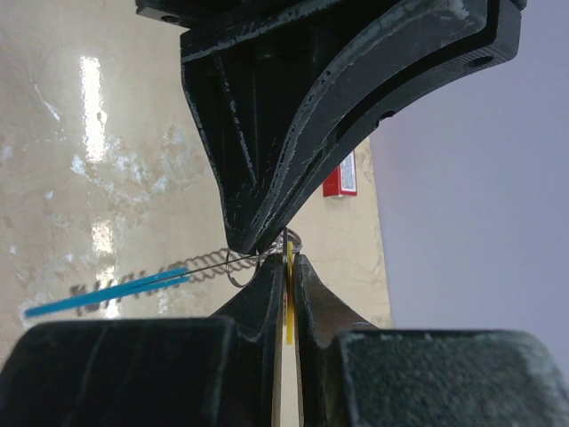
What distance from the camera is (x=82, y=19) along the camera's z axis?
44.5 cm

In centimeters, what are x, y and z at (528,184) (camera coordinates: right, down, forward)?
(37.2, -5.4, 54.3)

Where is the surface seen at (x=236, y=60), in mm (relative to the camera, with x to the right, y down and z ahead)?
(-19, -54, 119)

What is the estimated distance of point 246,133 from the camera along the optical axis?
0.13 meters

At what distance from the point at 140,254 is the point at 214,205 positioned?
0.13 m

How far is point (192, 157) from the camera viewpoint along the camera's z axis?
1.700 feet

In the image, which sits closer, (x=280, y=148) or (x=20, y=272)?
(x=280, y=148)

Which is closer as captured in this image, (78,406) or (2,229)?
(78,406)

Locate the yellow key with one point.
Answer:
(289, 307)

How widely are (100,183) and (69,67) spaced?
14.9cm

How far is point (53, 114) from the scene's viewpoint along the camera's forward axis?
416 millimetres

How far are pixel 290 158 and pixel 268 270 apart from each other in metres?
0.04

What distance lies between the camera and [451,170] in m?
0.64

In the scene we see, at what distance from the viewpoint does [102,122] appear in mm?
449

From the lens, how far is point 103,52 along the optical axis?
45.7 centimetres

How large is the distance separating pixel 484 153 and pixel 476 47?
58.2 cm

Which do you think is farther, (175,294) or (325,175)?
(175,294)

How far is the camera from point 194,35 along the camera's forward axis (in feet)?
0.40
